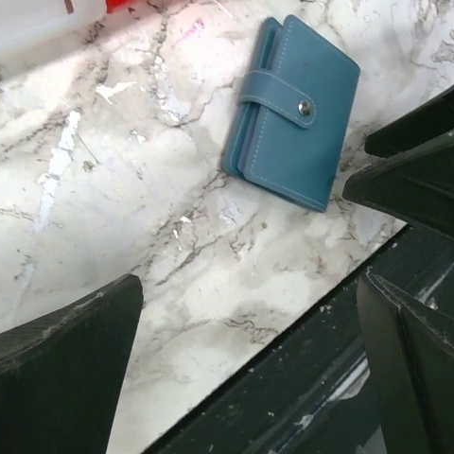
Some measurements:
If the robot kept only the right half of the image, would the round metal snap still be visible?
Yes
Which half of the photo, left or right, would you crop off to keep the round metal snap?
Left
